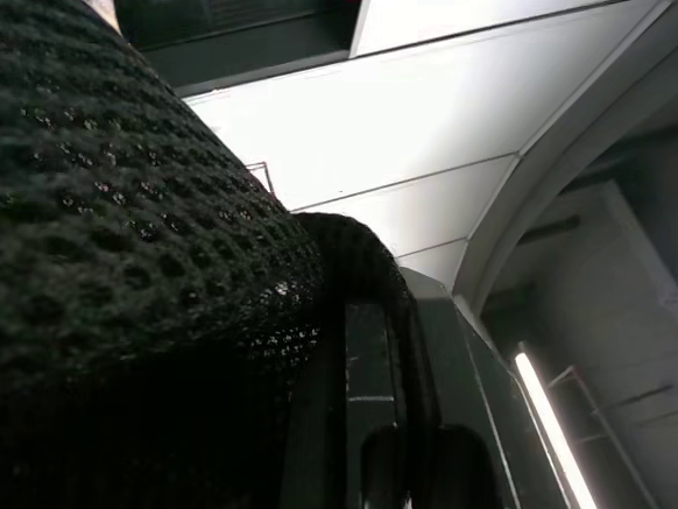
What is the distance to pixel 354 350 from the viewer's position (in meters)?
0.066

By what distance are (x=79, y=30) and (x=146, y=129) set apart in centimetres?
1.9

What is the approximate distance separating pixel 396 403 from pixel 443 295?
0.023 metres

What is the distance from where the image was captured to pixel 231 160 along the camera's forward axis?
0.079 meters

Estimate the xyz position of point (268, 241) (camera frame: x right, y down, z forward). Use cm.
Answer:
(-1.1, -0.2, 7.2)

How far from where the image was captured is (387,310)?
0.245ft

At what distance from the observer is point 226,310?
0.060m

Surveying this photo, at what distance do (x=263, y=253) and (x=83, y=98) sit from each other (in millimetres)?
33

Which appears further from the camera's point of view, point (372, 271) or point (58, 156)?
point (372, 271)

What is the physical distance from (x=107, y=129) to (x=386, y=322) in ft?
0.161

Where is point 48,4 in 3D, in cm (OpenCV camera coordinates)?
(-4.3, -3.8, 6.8)

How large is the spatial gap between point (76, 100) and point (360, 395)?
0.180 feet

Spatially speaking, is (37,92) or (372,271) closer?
(37,92)

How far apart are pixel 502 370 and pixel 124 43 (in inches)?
3.27

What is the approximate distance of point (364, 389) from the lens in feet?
0.201

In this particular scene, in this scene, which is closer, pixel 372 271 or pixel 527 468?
pixel 527 468

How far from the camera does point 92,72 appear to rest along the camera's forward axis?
0.066 meters

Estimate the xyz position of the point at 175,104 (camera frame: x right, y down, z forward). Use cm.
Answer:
(-2.8, -2.6, 7.8)

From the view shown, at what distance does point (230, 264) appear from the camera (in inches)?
2.51

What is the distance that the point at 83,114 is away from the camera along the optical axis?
6.1 centimetres

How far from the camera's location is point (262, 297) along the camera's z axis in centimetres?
6.5
